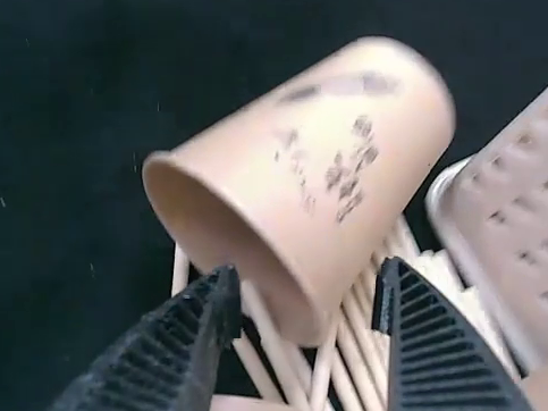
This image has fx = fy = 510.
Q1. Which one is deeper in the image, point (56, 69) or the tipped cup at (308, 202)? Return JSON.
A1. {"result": "point (56, 69)"}

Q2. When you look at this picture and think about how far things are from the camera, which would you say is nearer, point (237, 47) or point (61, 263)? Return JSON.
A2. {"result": "point (61, 263)"}

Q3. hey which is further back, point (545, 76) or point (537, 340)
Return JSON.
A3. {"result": "point (545, 76)"}

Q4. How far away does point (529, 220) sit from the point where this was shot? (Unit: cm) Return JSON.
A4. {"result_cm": 16.9}

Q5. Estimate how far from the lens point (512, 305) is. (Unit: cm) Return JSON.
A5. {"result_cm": 19.4}

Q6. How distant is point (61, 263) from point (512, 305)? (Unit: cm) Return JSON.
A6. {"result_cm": 16.8}

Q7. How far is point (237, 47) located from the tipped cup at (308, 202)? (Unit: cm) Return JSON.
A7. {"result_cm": 12.1}

